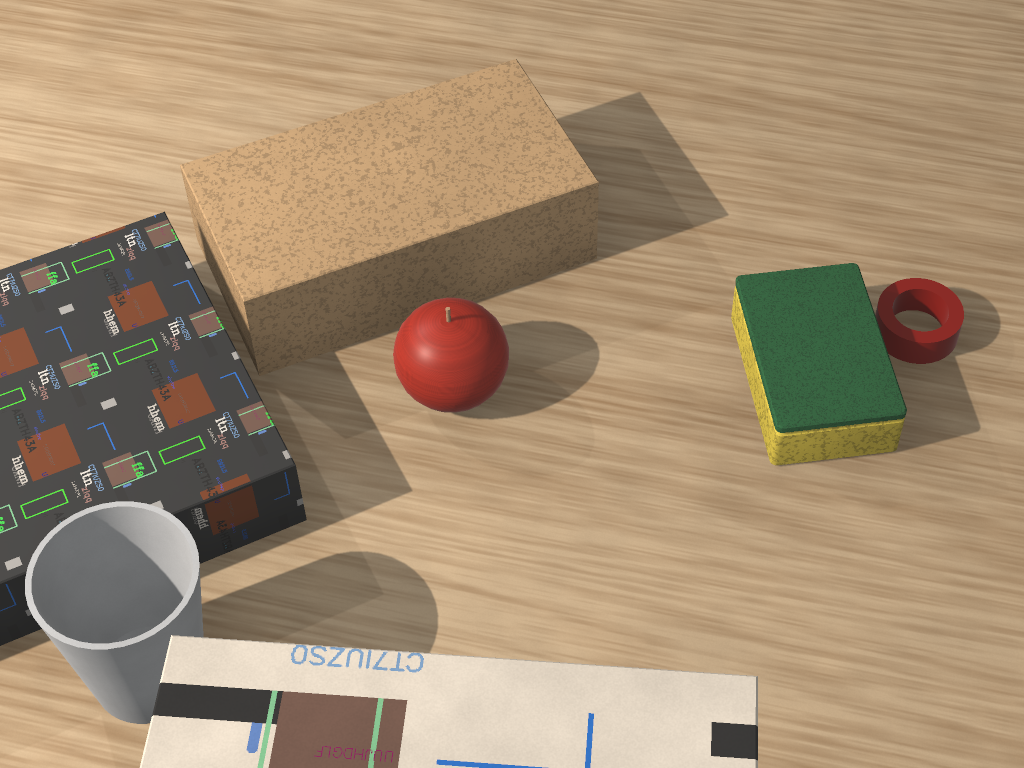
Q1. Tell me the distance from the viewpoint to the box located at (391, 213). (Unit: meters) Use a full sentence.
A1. The camera sees the box located at (391, 213) at a depth of 1.003 metres.

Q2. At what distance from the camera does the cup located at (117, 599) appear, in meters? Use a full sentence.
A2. Measured from the camera, the cup located at (117, 599) is 0.892 metres away.

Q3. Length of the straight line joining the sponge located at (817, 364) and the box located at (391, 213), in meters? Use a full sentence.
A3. In the real scene, the sponge located at (817, 364) and the box located at (391, 213) are separated by 0.253 metres, point to point.

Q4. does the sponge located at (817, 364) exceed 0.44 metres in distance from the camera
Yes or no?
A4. yes

